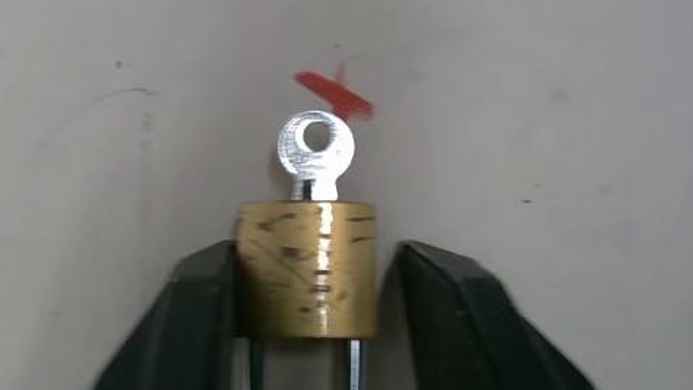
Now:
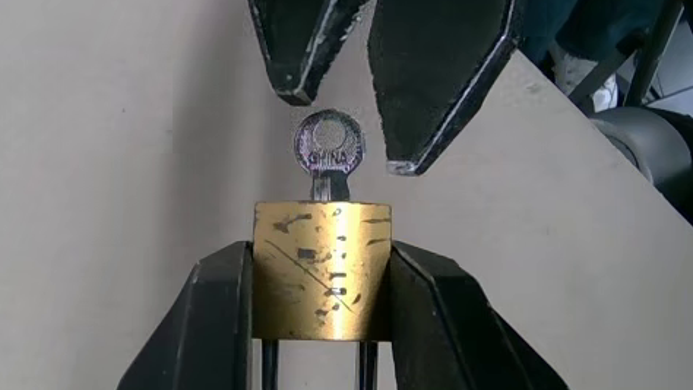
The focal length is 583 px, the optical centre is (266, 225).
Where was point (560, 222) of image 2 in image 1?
out of view
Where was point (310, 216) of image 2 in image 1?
moved
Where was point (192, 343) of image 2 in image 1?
on the gripper
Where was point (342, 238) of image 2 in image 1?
moved
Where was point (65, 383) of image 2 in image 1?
out of view
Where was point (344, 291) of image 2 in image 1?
moved
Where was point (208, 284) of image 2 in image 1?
on the gripper
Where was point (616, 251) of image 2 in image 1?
out of view
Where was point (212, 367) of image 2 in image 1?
on the gripper
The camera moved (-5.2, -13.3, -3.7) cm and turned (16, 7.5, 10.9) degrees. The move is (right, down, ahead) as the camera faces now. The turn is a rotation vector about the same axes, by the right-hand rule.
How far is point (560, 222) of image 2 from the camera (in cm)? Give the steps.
In image 1: out of view, so can't triangulate
Depth by eye ≈ 21.0 cm
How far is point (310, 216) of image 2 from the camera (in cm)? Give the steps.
In image 1: it moved, so can't triangulate
Depth by eye ≈ 8.8 cm
